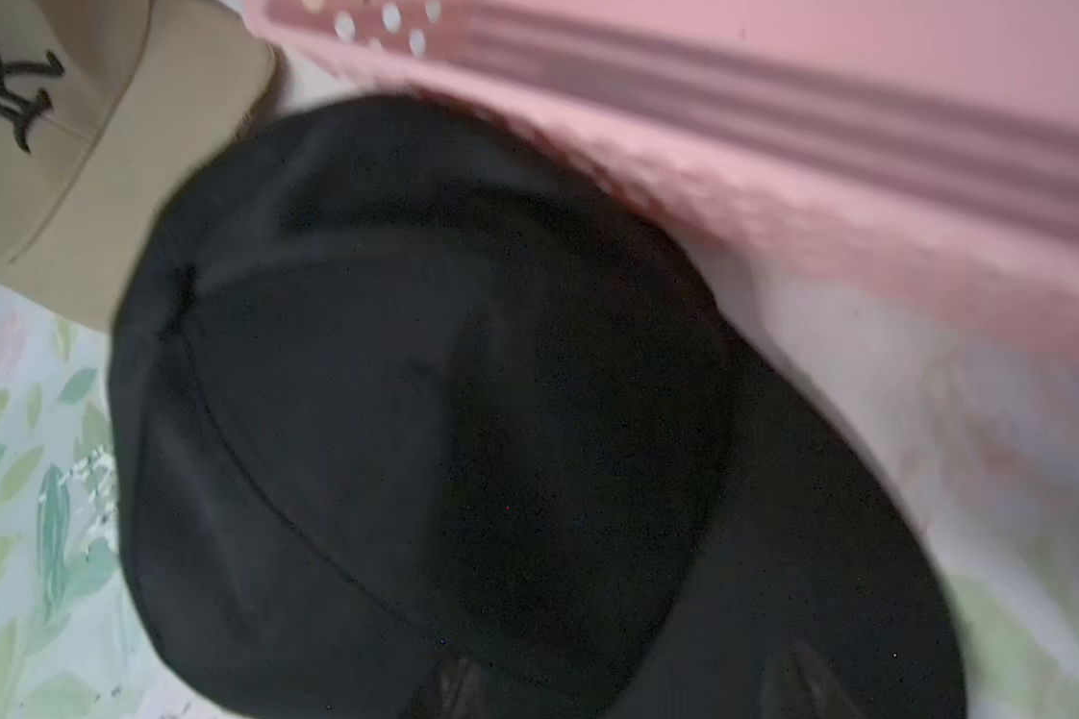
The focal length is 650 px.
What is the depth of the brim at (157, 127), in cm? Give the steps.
Real size ≈ 17.0 cm
Endpoints: (52, 310), (226, 8)
Apparent size = √((226 - 52)² + (310 - 8)²) = 349 px
Distance from the camera = focal length · real size / apparent size = 650 · 17.0 / 349 = 31.7 cm
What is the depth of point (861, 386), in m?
0.20
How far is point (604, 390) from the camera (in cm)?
15.8
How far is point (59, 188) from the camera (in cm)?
31.6
